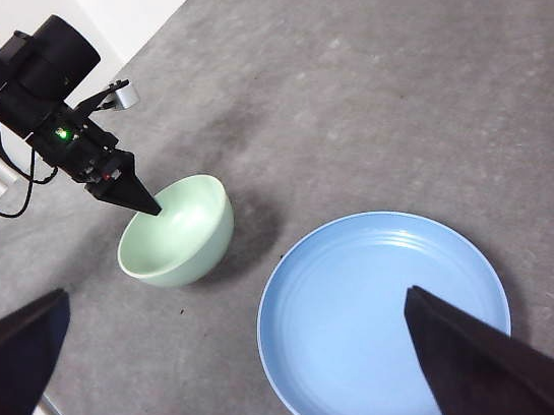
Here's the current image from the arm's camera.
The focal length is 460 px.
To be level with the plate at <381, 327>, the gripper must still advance 21.3 cm.
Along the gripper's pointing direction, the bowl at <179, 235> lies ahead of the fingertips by 37.5 cm.
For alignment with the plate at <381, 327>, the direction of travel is right.
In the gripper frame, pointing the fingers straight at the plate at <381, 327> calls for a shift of 12.1 cm right and 17.3 cm down.
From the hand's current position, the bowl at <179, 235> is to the left.
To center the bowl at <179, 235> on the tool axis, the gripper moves 6.7 cm left and 16.8 cm down.
